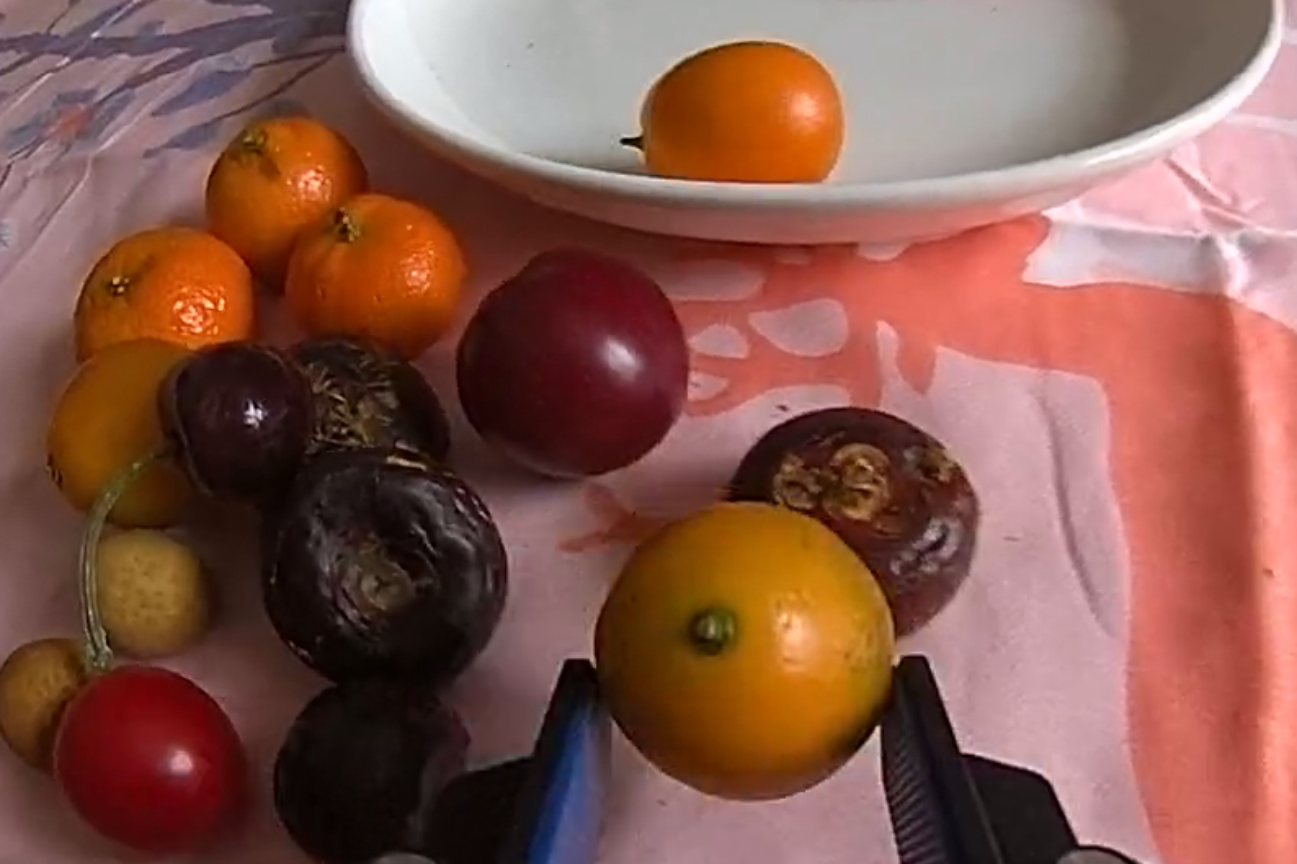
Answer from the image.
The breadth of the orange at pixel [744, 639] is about 3.3 cm.
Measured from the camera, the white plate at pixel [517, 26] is 27.5 cm away.
